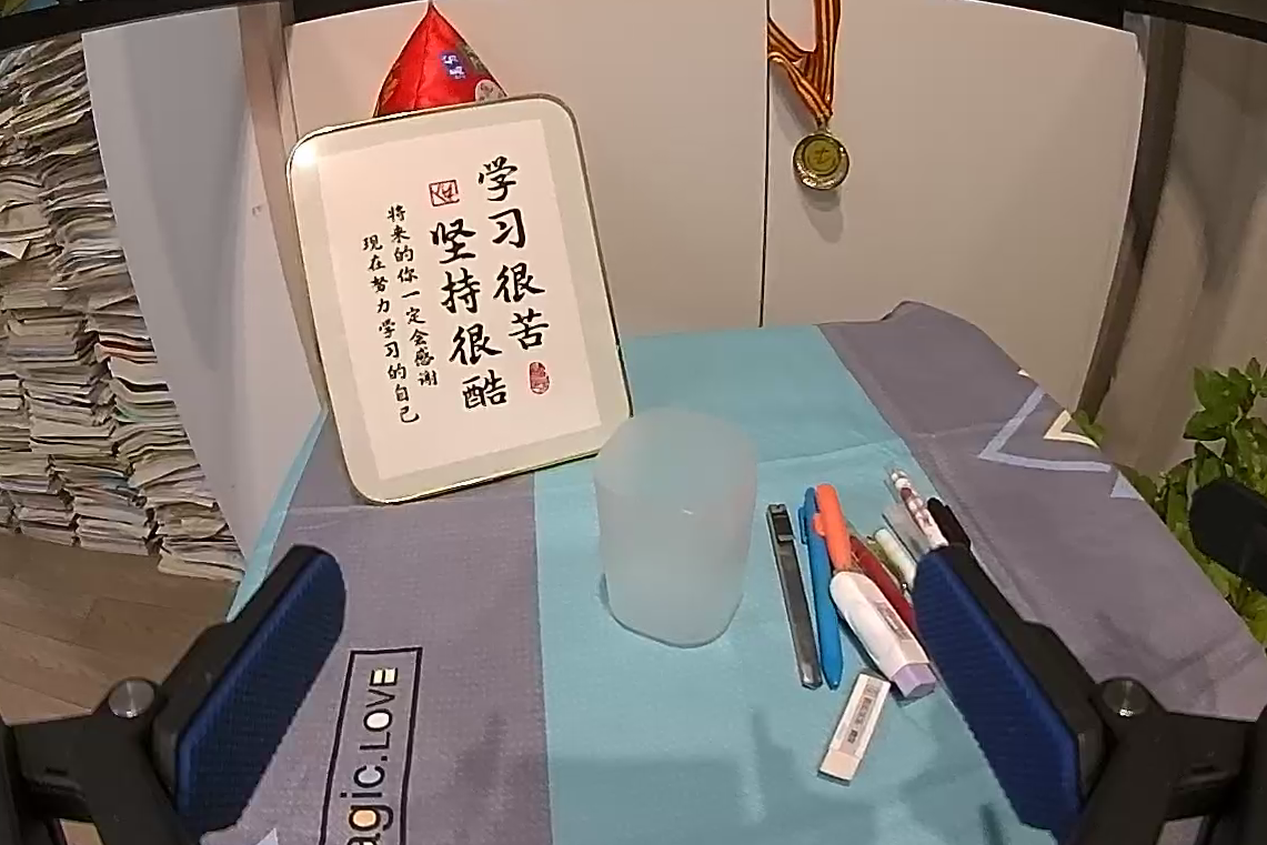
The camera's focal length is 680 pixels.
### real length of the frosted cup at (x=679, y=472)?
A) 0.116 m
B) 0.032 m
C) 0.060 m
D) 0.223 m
A

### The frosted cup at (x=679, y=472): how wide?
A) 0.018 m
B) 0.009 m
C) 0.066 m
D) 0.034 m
C

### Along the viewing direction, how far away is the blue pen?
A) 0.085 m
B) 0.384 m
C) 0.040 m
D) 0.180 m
B

